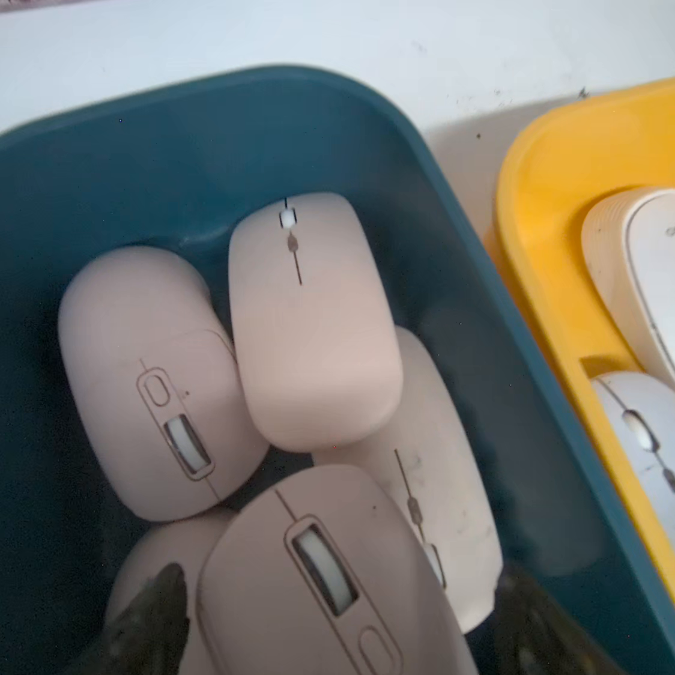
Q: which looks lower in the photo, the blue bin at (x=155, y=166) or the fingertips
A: The fingertips.
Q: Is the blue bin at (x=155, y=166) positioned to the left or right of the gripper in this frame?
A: Left.
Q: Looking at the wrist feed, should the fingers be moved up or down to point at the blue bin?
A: Up.
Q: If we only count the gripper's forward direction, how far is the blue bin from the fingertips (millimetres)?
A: 97 millimetres.
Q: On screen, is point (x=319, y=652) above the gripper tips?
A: No.
